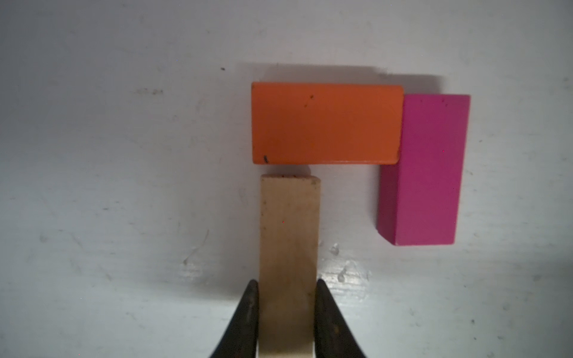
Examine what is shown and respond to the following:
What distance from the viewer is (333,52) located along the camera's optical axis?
0.09 m

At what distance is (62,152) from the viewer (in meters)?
0.09

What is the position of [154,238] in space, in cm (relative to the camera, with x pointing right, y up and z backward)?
(-6.3, -2.8, -9.6)

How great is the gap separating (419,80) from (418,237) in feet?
0.21

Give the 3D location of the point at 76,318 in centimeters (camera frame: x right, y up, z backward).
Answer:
(-10.3, -6.6, -9.9)

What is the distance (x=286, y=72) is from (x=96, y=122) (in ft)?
0.28

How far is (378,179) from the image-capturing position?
9.8 centimetres

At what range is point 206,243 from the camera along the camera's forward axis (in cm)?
9.8

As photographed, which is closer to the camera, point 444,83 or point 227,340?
point 227,340

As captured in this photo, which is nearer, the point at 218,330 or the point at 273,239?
the point at 273,239

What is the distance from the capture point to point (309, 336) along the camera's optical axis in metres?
0.09

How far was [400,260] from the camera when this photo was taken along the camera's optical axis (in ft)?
0.34

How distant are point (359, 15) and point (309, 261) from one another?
100 mm

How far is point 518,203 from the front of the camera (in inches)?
3.97

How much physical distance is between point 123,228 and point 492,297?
193 millimetres

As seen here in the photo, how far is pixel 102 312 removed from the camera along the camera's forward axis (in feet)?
0.33

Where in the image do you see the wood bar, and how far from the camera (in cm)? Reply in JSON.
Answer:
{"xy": [290, 223], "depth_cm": 8.2}
